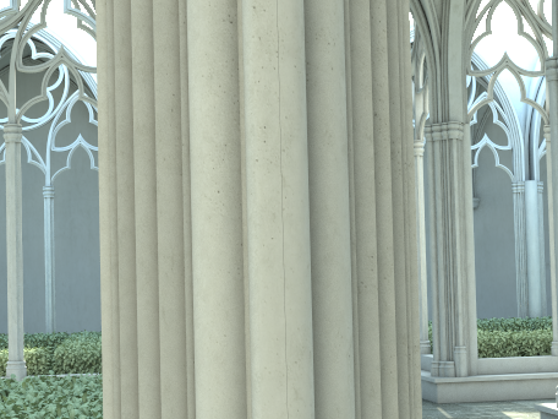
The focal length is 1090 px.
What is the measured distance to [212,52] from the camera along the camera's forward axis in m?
2.20

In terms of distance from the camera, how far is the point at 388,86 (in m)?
2.43

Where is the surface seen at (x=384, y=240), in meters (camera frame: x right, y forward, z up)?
(0.23, 2.35, -0.07)

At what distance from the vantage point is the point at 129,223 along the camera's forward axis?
2.32m

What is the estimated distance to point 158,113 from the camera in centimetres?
227

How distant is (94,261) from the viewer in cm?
2767

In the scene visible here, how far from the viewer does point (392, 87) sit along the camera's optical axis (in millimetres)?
2429

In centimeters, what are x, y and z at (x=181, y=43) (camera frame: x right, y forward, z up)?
(-20, 226, 34)

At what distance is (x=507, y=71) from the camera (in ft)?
85.9

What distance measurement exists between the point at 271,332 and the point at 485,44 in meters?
25.8

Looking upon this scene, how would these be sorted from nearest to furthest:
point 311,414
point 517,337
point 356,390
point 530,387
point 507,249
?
1. point 311,414
2. point 356,390
3. point 530,387
4. point 517,337
5. point 507,249

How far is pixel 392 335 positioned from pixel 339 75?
569 millimetres

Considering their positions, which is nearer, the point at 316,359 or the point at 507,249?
the point at 316,359

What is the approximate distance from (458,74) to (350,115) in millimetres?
14011

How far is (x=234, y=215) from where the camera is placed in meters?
2.18

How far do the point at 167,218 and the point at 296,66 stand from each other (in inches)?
16.5

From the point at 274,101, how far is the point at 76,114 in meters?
26.4

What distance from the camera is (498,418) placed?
13444 millimetres

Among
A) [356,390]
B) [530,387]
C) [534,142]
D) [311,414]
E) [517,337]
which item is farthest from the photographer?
[534,142]

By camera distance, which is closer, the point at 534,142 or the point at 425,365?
the point at 425,365

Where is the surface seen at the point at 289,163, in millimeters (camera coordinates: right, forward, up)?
(21, 2113, 89)

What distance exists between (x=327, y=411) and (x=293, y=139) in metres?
0.55

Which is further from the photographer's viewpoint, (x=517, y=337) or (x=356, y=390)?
(x=517, y=337)
